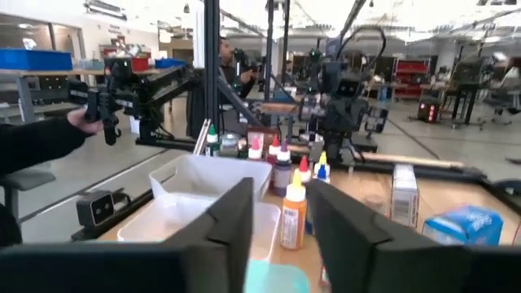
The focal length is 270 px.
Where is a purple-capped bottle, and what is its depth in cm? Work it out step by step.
Location: (282, 163)
Opposite edges: (281, 196), (284, 141)
Size in the image = sqrt((284 - 281)**2 + (196 - 141)**2) = 55 px
Physical size ~ 11.7 cm
Depth = focal length * physical size / size in the image = 270 * 11.7 / 55 = 57.4 cm
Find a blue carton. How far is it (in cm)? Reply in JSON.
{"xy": [469, 225], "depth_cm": 23.8}
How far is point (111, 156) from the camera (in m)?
3.256
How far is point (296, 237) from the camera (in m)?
0.389
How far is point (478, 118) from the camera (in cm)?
475.9
